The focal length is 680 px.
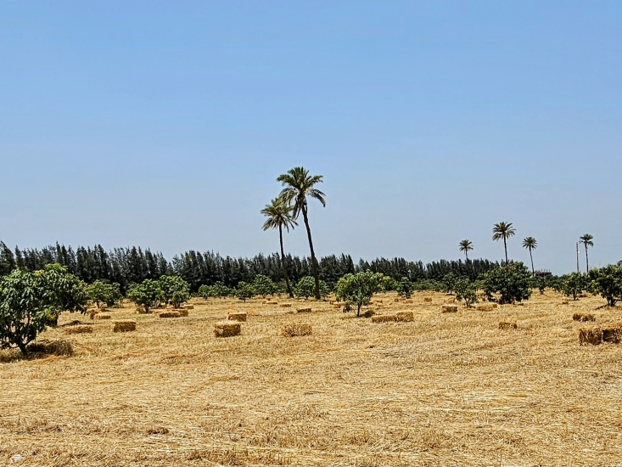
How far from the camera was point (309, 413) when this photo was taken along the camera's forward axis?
924 centimetres

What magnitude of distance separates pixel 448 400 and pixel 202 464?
172 inches

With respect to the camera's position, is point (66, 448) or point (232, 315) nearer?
point (66, 448)

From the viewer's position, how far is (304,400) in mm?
10306

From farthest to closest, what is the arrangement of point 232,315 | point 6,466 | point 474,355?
point 232,315
point 474,355
point 6,466

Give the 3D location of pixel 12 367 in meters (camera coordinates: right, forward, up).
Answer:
(-6.64, 15.26, -2.98)

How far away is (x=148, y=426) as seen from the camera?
28.1 feet

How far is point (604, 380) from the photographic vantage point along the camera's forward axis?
11.4m

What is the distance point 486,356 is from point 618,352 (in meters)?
2.83

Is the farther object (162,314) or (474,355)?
(162,314)

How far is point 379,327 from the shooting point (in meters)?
24.4

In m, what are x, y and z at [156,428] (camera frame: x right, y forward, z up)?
(-1.90, 8.44, -2.41)

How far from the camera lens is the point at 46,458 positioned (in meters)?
7.20

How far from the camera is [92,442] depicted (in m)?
7.80

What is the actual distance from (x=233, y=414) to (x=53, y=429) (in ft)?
7.54

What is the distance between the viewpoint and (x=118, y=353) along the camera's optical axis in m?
17.5

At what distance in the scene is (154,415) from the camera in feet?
30.4

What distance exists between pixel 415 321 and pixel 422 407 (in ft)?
56.8

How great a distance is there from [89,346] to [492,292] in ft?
92.8

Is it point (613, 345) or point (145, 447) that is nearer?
point (145, 447)

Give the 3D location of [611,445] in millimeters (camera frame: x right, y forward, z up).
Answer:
(3237, 7280, -2281)

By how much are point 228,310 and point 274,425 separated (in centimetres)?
3210

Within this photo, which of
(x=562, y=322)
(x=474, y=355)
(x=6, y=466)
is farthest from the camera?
(x=562, y=322)
